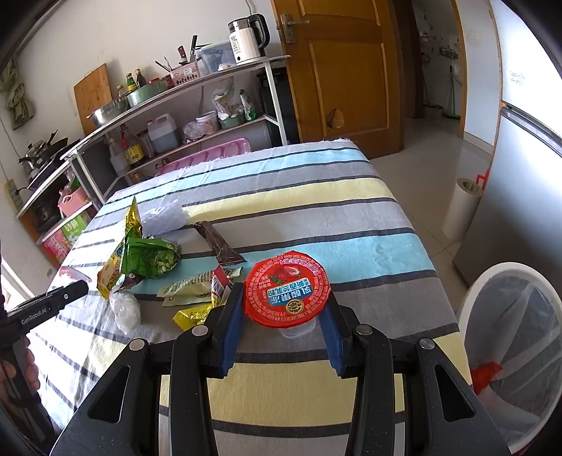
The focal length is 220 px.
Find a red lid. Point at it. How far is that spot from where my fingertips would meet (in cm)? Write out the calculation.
Where the fingertips would meet: at (281, 295), depth ~ 12.9 cm
Red lid: at (287, 287), depth ~ 10.8 cm
Ahead = object depth - fingertip depth = 10.8 - 12.9 = -2.1 cm
Right of the fingertips ~ 0.3 cm
Down from the fingertips ~ -1.0 cm
Distance = sqrt(ahead**2 + right**2 + down**2) = sqrt((-2.1)**2 + 0.3**2 + (-1.0)**2) = 2.3 cm
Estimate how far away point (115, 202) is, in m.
0.402
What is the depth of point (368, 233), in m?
0.188
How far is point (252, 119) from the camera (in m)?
1.124
